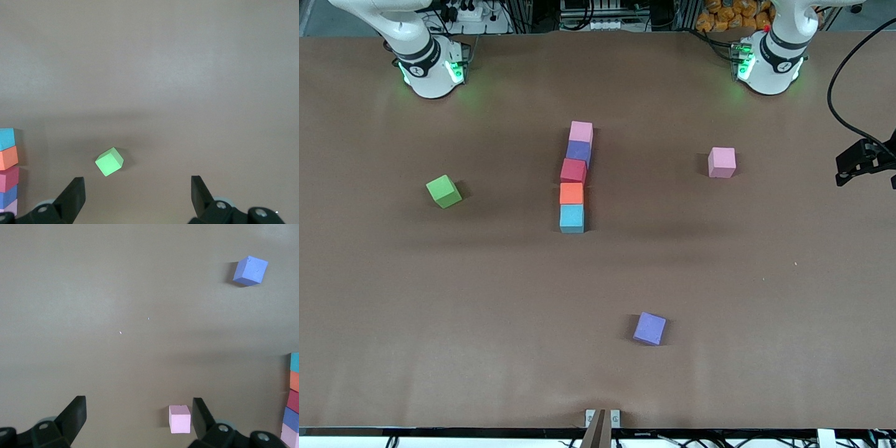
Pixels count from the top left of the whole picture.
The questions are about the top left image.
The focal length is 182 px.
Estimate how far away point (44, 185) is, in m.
0.63
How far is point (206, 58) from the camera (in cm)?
57.8
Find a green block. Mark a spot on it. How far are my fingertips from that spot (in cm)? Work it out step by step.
Where the fingertips would meet: pixel (138, 178), depth: about 16.4 cm
Green block: pixel (109, 162), depth: about 55.8 cm
Ahead = object depth - fingertip depth = 55.8 - 16.4 = 39.4 cm
Right of the fingertips: about -11.8 cm
Down from the fingertips: about 9.5 cm
Total distance = sqrt(ahead^2 + right^2 + down^2) = sqrt(39.4^2 + (-11.8)^2 + 9.5^2) = 42.2 cm
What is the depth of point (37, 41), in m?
0.57
